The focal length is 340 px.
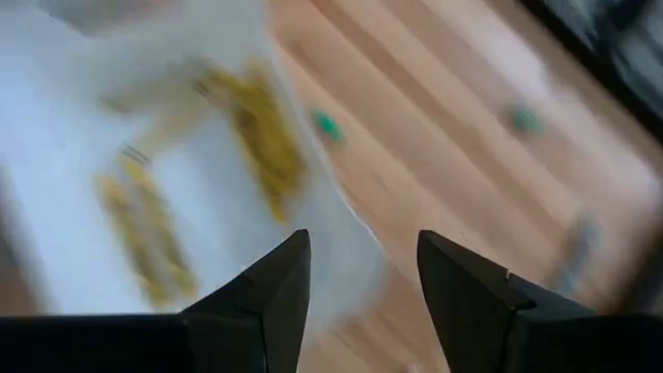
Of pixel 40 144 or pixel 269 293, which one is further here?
pixel 40 144

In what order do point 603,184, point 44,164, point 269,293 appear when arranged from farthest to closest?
point 603,184 > point 44,164 > point 269,293

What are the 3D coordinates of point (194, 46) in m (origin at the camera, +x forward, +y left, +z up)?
(0.240, 0.104, 0.101)

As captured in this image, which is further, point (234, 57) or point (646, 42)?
point (646, 42)

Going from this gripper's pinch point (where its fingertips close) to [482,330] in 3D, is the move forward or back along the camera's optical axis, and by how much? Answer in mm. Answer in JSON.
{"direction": "back", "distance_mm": 41}

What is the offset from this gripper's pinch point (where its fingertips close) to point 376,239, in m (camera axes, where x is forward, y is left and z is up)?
(0.135, -0.017, -0.020)

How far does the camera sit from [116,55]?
22.7cm

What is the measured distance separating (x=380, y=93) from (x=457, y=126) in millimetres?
67

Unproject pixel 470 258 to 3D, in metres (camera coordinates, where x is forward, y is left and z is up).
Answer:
(0.083, -0.033, -0.018)

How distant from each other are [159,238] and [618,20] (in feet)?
1.279

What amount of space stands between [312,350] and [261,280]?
0.599ft

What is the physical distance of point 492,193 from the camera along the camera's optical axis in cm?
26.5

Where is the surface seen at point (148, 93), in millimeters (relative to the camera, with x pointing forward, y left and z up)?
(230, 131, 64)

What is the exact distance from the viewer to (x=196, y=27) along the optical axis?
9.52 inches

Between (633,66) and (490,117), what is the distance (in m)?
0.128

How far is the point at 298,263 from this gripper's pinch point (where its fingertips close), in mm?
35

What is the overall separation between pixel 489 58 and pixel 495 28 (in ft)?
0.096

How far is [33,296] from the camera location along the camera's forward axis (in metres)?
0.203

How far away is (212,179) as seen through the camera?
23.0 centimetres

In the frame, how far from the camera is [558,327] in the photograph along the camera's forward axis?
0.049m

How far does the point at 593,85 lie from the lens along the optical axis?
293 mm

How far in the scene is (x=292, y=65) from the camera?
0.826 ft

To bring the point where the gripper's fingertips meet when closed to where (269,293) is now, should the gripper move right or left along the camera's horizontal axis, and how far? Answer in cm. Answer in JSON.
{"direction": "left", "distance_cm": 2.4}

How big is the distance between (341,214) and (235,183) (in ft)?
0.253

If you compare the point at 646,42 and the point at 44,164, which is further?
the point at 646,42

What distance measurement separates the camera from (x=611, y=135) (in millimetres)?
289

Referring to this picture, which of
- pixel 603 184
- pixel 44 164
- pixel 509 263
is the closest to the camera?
pixel 44 164
